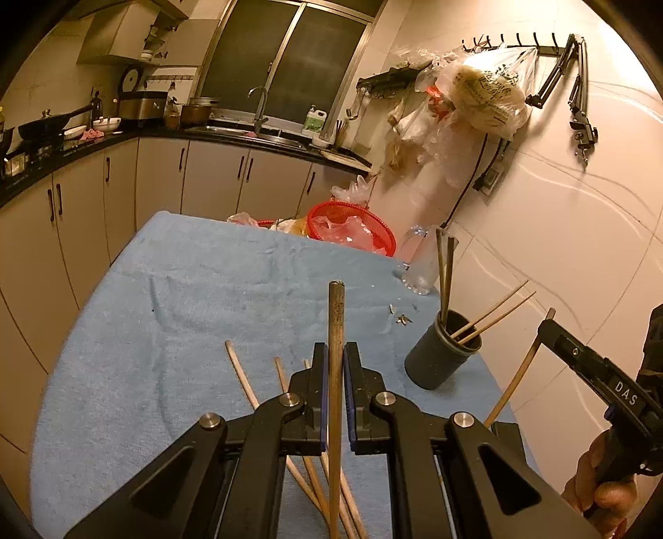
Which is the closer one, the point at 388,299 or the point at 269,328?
the point at 269,328

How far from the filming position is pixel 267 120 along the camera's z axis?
62.56 inches

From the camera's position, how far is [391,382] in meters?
0.331

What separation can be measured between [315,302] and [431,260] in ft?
0.933

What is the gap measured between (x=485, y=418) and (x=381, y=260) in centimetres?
44.0

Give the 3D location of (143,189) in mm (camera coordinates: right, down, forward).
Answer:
(-1152, -583, 1174)

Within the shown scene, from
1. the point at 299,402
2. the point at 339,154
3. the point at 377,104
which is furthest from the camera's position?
the point at 339,154

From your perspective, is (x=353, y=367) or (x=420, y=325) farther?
(x=420, y=325)

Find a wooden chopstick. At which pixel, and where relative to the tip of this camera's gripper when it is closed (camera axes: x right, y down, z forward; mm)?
(336, 315), offset (3, -21, -16)

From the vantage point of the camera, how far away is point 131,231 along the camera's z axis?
1.269m

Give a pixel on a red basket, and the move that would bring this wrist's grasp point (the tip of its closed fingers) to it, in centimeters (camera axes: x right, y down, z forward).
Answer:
(352,226), offset (7.5, -22.9, 70.7)

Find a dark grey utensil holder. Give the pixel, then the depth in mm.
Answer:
[441,353], 304 mm

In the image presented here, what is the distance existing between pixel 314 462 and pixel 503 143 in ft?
2.723

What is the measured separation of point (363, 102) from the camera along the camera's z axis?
1472 mm

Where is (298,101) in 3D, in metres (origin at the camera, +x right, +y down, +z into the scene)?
(-0.249, -1.402, 1.573)

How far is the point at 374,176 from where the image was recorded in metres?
1.300

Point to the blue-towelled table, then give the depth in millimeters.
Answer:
(166, 332), 263 millimeters

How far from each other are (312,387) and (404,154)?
3.762 feet

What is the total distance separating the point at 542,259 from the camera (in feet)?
1.394

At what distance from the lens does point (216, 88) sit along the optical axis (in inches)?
53.30

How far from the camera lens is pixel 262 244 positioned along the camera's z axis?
1.630 ft

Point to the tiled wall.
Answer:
(560,228)
